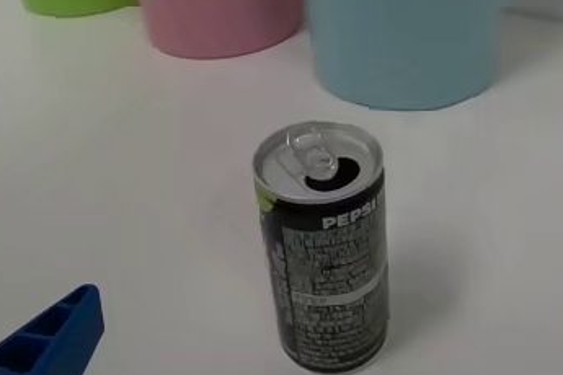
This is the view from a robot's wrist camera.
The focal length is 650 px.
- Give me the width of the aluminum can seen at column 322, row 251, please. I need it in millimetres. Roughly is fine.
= 49
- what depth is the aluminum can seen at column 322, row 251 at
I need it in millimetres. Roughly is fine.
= 247
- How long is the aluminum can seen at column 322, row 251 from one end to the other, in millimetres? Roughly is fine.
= 113
